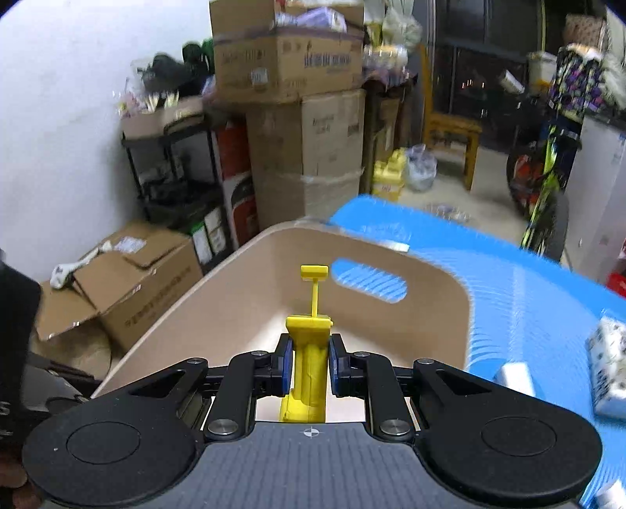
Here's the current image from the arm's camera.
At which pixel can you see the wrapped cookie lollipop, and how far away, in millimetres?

I don't see a wrapped cookie lollipop.

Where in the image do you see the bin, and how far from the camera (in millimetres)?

<219, 282>, 240mm

